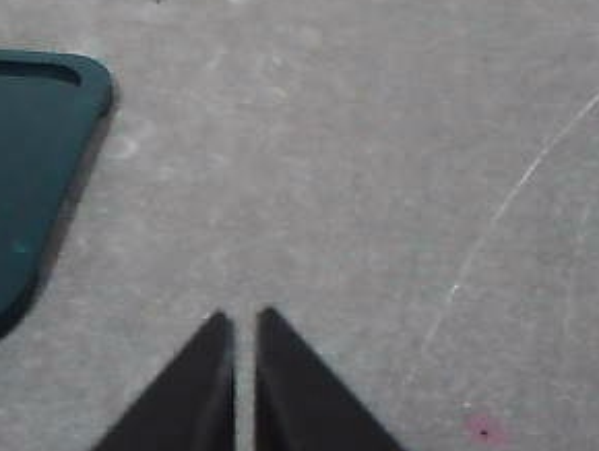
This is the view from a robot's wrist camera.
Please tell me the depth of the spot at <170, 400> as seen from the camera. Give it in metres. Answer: Roughly 0.098 m.
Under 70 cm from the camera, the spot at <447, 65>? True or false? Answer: true
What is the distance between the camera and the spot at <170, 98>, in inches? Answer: Somewhere near 14.9 in.
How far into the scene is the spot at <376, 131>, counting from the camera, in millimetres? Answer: It's roughly 370 mm from the lens.
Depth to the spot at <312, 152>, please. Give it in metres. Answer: Around 0.356 m.
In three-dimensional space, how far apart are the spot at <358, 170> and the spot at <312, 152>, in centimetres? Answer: Close to 2.0 cm.
